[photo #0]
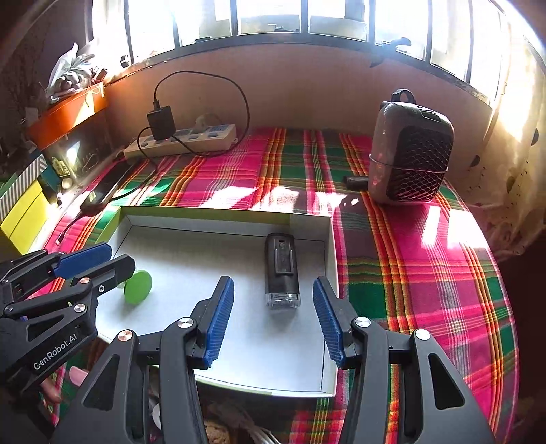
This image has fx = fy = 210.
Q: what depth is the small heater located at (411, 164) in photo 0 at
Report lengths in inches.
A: Estimated at 7.5 inches.
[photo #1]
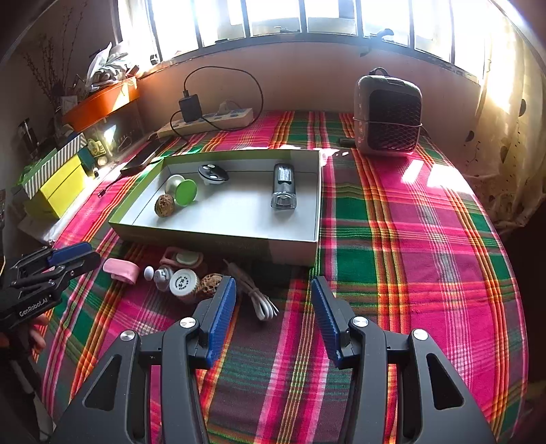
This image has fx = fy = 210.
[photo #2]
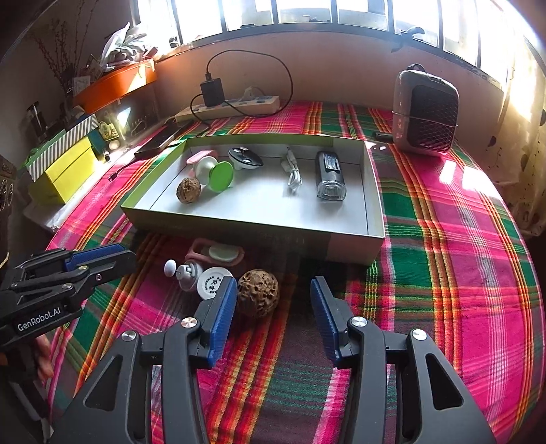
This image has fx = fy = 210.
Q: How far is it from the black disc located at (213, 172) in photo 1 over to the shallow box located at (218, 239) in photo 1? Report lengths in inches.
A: That's roughly 5.2 inches.
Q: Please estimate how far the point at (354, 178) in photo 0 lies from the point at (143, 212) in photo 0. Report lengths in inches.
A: 10.9 inches or so.
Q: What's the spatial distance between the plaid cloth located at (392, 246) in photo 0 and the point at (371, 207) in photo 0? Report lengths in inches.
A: Somewhere around 2.5 inches.
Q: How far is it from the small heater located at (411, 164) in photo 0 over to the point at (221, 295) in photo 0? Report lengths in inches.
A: roughly 9.1 inches
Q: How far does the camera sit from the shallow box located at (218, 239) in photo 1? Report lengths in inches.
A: About 6.8 inches from the camera.
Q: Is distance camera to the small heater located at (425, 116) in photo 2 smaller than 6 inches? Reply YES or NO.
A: NO
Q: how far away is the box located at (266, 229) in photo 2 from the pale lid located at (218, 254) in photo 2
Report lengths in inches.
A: approx 1.5 inches
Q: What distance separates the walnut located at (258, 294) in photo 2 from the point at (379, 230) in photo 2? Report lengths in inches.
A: Roughly 3.7 inches.
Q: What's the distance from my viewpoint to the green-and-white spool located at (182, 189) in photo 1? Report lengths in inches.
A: It's about 9.5 inches away.
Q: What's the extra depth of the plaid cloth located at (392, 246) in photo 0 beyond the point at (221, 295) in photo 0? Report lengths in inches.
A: By about 4.1 inches.
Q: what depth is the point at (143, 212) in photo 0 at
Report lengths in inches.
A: Roughly 8.3 inches.
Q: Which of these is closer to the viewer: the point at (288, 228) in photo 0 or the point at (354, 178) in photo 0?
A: I'd say the point at (288, 228) in photo 0.
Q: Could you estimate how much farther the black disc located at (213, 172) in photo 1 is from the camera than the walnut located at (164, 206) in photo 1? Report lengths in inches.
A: That's about 1.5 inches.
